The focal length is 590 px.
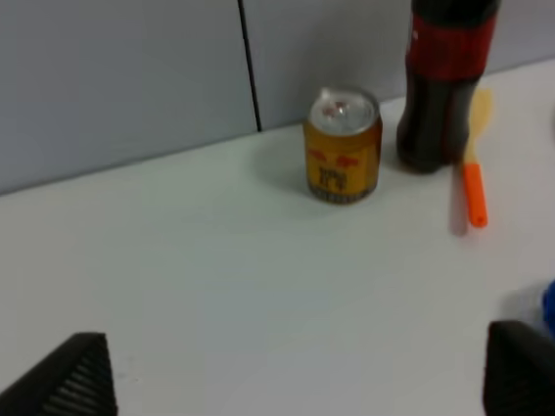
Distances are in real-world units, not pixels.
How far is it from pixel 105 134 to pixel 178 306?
0.564 ft

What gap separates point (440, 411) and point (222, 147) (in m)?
0.285

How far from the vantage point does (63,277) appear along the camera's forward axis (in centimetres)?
44.6

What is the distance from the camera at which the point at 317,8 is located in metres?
0.469

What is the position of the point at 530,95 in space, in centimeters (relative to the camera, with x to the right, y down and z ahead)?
(23.1, -10.3, 55.2)

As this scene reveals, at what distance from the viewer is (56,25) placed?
1.381ft

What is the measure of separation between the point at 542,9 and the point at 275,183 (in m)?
0.287

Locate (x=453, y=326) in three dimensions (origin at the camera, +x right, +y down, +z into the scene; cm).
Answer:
(11.8, 7.9, 40.0)

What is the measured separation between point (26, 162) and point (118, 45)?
0.137 meters

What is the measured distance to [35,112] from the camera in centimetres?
46.8

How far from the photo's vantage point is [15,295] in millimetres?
438

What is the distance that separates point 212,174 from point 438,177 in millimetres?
188

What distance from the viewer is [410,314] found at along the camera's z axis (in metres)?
0.407

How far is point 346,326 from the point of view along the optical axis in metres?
0.404

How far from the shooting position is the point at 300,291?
16.71 inches

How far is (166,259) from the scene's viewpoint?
451mm

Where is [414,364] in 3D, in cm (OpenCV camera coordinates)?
(8.8, 10.1, 38.3)

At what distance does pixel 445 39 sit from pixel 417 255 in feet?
0.501
